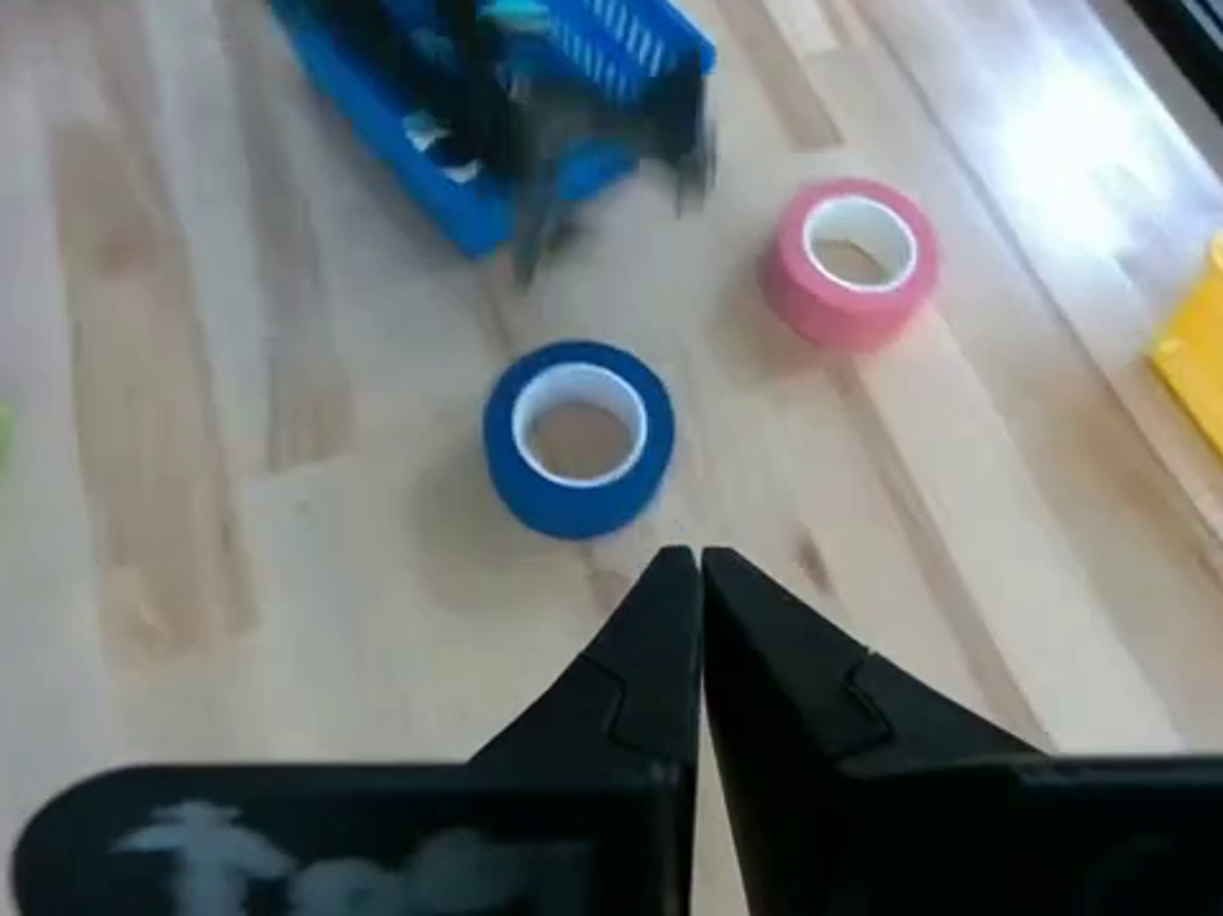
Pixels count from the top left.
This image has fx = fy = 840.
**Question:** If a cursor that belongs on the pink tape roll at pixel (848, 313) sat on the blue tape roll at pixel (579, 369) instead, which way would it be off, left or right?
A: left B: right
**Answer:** A

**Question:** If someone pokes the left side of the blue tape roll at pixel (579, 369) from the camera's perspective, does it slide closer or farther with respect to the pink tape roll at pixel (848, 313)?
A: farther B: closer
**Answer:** B

